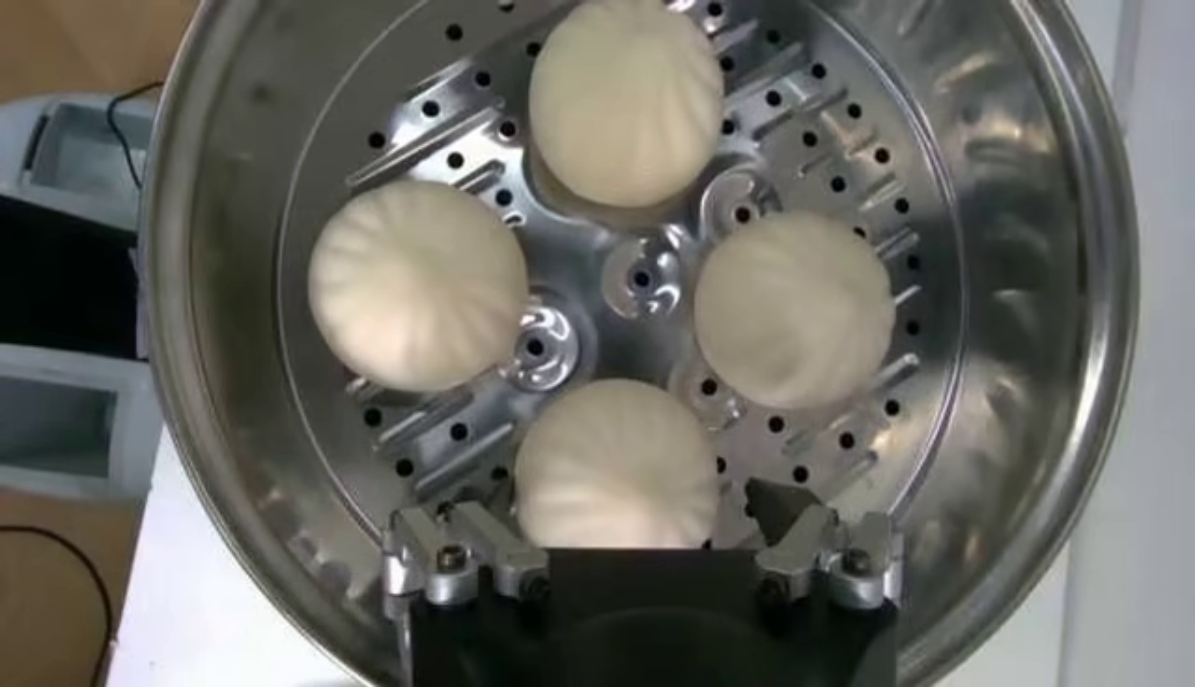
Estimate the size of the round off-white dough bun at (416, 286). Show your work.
Real size ≈ 7.3 cm
Edge pixels: (309, 286), (527, 286)
Size in the image = 527 - 309 = 218 px
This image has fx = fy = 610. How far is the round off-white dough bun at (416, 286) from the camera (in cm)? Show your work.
Distance = focal length · real size / size in the image = 610 · 7.3 / 218 = 20.4 cm
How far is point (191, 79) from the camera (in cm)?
17.2
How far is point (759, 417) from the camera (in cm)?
25.0
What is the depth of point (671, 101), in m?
0.210
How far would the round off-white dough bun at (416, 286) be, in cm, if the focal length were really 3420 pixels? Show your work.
Distance = focal length · real size / size in the image = 3420 · 7.3 / 218 = 114.5 cm
